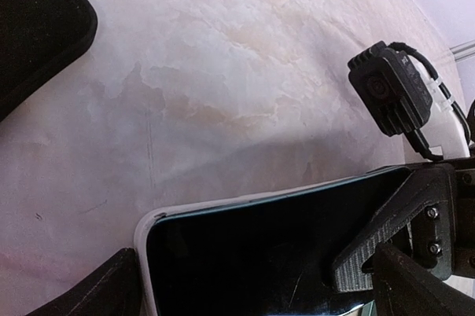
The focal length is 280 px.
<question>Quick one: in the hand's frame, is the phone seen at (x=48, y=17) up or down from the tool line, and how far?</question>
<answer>3.5 inches up.</answer>
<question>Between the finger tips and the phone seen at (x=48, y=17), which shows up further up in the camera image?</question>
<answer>The phone seen at (x=48, y=17).</answer>
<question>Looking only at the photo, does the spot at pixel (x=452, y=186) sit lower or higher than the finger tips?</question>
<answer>Higher.</answer>
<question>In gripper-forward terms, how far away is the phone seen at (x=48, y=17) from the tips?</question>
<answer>About 1.6 inches.</answer>
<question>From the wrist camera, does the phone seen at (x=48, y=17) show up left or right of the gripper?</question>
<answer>Left.</answer>
